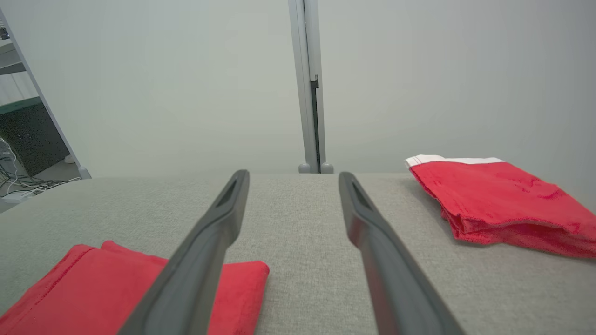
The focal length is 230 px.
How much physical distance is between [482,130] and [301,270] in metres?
0.63

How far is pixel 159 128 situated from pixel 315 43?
23.29 inches

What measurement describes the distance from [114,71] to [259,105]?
49.6 cm

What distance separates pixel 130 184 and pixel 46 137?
1.99m

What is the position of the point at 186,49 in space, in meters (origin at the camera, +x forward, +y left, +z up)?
(0.640, 0.311, 0.325)

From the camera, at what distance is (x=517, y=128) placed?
562 mm

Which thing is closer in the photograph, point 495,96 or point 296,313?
point 296,313

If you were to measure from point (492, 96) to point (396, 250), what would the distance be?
0.69 metres

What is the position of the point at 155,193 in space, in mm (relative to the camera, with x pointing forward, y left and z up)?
(415, 260, -55)

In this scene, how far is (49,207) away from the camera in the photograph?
411 mm

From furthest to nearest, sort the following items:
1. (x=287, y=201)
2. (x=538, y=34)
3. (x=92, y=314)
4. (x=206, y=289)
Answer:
(x=538, y=34)
(x=287, y=201)
(x=92, y=314)
(x=206, y=289)

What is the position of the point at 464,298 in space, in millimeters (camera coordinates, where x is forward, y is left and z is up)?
(185, -143, -115)

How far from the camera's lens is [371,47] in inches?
21.66

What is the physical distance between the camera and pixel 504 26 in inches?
18.78

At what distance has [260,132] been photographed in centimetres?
71.4

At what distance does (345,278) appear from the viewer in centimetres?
21.3

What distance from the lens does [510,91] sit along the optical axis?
0.53m

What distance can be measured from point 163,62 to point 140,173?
18.61 inches

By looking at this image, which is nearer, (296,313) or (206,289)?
(206,289)

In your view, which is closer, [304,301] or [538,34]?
[304,301]

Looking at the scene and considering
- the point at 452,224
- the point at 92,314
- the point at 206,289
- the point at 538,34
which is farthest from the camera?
the point at 538,34

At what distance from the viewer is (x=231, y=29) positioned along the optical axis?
59.3 centimetres

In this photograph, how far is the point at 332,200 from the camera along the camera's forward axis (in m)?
0.33
